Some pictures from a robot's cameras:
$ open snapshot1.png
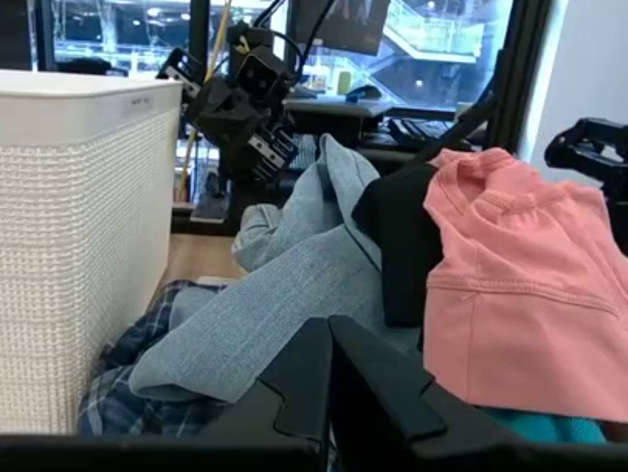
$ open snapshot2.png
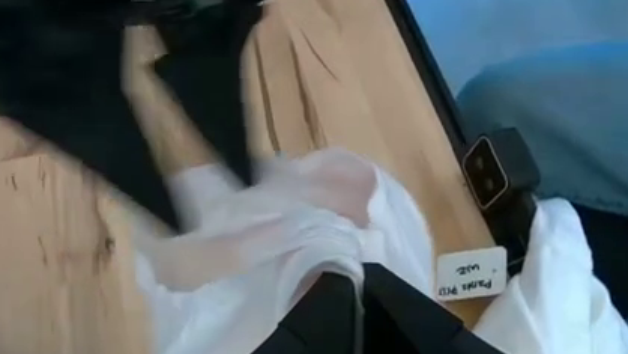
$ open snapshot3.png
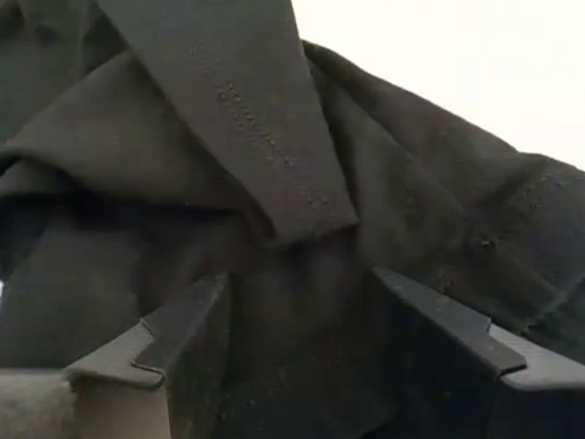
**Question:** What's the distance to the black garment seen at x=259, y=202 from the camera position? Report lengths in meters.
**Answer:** 0.118 meters.

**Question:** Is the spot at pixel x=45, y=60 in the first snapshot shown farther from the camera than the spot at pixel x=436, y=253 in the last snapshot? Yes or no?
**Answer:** Yes.

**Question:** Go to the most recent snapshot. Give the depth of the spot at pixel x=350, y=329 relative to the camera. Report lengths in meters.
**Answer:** 0.115 meters.

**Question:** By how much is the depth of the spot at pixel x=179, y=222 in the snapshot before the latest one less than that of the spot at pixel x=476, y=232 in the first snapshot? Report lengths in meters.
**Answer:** 0.052 meters.

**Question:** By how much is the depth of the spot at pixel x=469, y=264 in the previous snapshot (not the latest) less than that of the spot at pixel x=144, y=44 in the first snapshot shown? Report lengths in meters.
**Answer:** 2.562 meters.

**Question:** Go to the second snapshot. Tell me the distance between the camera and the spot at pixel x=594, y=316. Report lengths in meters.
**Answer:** 0.289 meters.

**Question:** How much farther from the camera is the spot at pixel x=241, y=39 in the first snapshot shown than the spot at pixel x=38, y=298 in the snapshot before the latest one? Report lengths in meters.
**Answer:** 0.271 meters.

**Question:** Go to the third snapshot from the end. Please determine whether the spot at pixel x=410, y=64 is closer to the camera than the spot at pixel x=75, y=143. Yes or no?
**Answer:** No.

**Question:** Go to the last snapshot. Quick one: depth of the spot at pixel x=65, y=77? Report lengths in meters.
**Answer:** 0.165 meters.

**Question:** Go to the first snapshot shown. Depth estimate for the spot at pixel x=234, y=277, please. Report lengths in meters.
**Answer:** 0.564 meters.

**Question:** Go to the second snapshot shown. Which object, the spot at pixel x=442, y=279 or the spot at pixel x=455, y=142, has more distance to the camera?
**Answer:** The spot at pixel x=455, y=142.

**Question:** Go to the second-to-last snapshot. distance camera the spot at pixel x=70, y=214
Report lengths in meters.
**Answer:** 0.364 meters.

